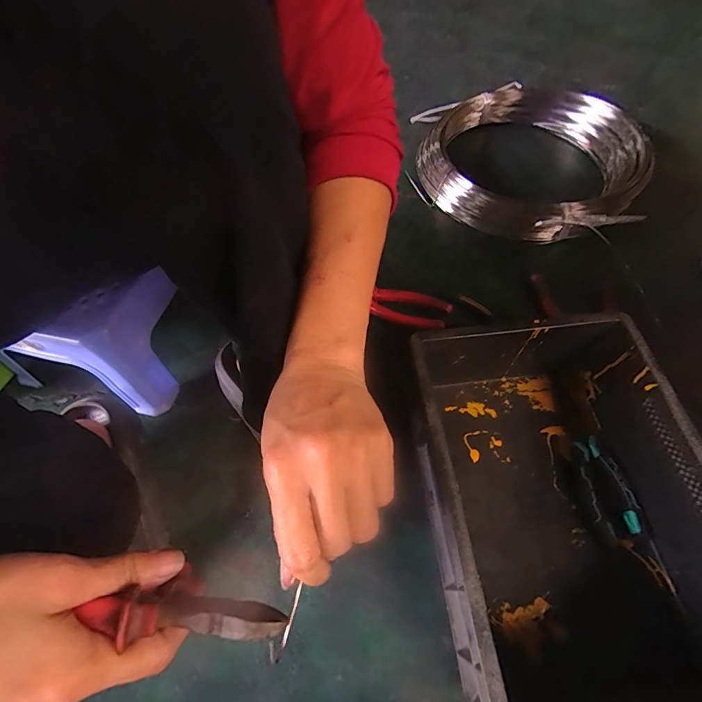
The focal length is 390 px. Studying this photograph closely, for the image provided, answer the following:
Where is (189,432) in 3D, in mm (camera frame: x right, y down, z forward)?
(-209, 106, 503)

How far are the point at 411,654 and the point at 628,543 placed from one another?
0.844 feet

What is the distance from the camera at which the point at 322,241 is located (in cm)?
25.1

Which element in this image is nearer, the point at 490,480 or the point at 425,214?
the point at 490,480

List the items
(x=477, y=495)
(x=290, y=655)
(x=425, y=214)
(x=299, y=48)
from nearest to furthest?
(x=299, y=48) → (x=290, y=655) → (x=477, y=495) → (x=425, y=214)

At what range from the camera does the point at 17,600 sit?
158mm

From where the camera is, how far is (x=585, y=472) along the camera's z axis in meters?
0.446

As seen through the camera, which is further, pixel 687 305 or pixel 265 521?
pixel 687 305

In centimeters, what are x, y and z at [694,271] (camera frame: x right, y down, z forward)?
(54.5, -12.6, 61.8)

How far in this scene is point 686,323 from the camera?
21.62 inches

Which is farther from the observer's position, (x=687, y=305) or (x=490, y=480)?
(x=687, y=305)

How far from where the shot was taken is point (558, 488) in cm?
45.1

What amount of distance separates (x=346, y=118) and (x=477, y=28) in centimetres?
104.8

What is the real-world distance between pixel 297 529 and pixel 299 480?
0.021 metres

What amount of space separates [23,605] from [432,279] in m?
0.599

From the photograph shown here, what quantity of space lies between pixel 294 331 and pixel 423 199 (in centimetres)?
56.6

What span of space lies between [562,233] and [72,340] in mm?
705

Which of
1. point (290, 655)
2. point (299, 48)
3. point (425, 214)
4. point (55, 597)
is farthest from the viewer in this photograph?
point (425, 214)

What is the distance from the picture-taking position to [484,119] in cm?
78.2

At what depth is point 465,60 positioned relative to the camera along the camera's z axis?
0.974m

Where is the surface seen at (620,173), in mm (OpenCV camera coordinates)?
(483, -318, 698)

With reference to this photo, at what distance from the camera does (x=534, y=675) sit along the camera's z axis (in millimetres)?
358

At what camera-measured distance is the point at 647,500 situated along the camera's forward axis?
16.54 inches
